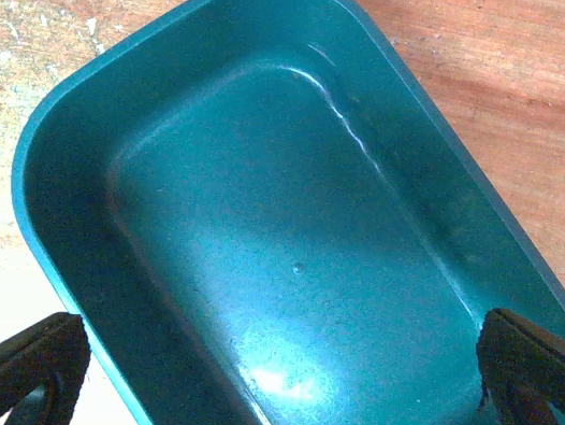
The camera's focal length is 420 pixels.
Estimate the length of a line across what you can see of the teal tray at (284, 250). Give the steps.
Actual span ≈ 16.2 cm
Opposite edges: (111, 379), (460, 142)
Span in the image = √((460 − 111)² + (379 − 142)²) = 422 px
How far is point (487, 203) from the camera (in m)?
0.16
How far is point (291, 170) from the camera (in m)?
0.23
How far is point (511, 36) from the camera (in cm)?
23.9
